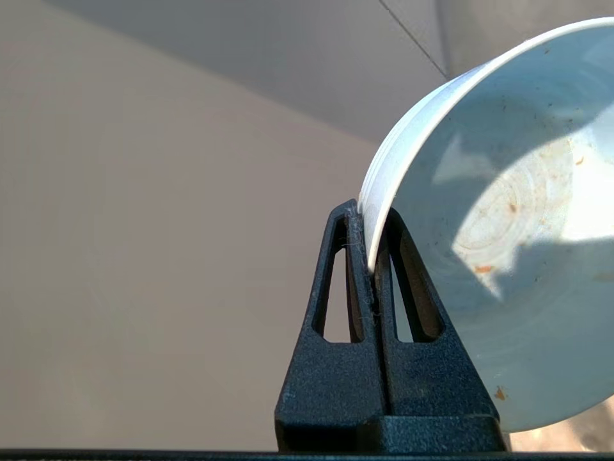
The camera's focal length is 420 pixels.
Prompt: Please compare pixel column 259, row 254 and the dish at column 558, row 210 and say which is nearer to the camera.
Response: dish at column 558, row 210

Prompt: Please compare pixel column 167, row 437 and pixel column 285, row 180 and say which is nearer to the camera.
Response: pixel column 167, row 437

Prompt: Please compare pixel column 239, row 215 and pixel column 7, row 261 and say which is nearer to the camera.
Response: pixel column 7, row 261

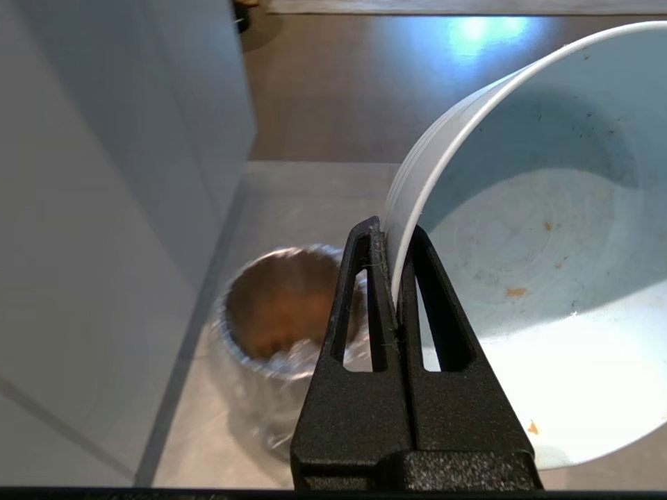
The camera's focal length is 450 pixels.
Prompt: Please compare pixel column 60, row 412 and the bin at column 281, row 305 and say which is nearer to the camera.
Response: pixel column 60, row 412

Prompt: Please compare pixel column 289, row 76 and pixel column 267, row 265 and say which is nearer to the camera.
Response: pixel column 267, row 265

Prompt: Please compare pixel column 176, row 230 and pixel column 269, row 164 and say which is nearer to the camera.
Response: pixel column 176, row 230

